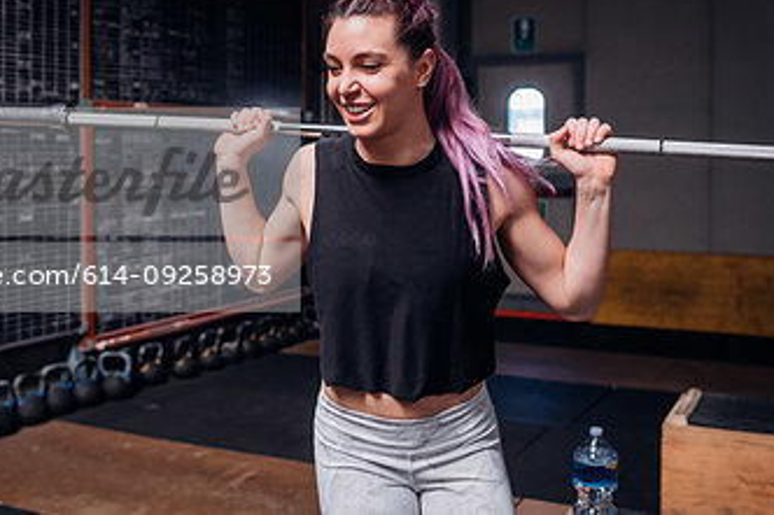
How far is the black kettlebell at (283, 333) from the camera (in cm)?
557.0
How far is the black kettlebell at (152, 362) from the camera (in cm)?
462.9
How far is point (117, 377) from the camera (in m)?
4.422
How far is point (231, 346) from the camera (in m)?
5.113
